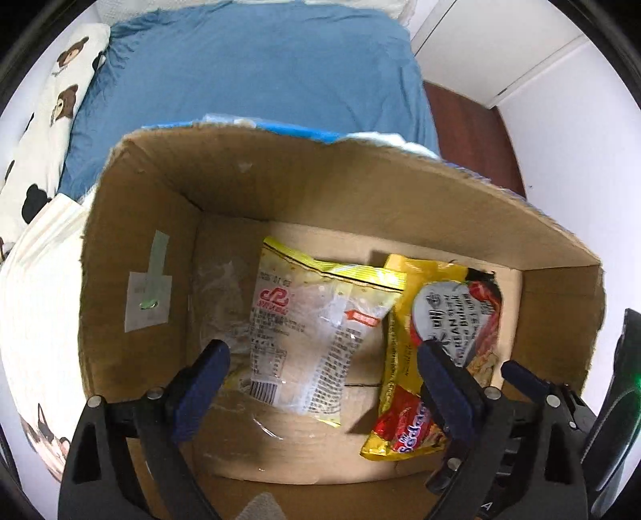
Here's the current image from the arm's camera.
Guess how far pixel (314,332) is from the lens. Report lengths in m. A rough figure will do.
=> 0.13 m
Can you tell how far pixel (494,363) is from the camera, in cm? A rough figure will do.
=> 15 cm
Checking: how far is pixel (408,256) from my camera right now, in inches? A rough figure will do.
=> 7 in
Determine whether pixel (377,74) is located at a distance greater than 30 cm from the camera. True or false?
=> true
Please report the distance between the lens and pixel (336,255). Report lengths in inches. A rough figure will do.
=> 7 in
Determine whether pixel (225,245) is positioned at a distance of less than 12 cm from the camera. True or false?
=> false
